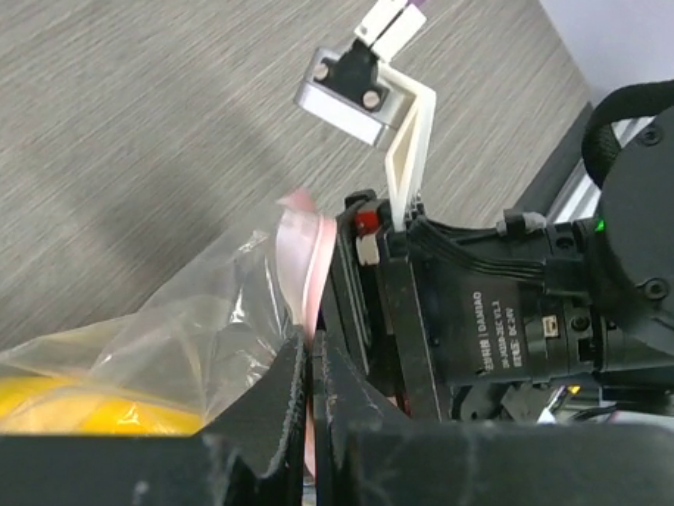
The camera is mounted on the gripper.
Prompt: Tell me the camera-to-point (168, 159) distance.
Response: Its depth is about 0.321 metres.

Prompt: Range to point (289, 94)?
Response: Approximately 0.372 metres.

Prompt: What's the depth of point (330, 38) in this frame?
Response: That's 0.397 metres.

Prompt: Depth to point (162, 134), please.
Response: 0.321 metres, roughly.

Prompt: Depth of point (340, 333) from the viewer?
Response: Somewhere near 0.190 metres.

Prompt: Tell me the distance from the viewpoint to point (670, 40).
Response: It's roughly 0.555 metres from the lens.

